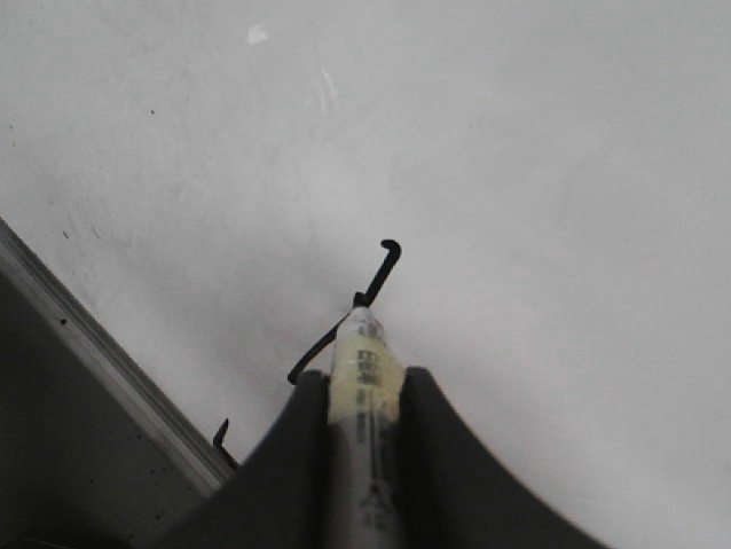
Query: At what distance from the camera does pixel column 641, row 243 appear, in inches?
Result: 6.3 inches.
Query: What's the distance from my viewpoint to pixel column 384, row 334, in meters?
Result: 0.192 meters.
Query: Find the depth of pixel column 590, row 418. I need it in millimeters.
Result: 172 millimeters.
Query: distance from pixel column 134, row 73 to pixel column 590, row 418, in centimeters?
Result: 21.2 centimeters.
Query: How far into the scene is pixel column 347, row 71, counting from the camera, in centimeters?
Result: 19.1 centimeters.
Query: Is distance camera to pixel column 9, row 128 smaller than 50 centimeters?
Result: Yep.
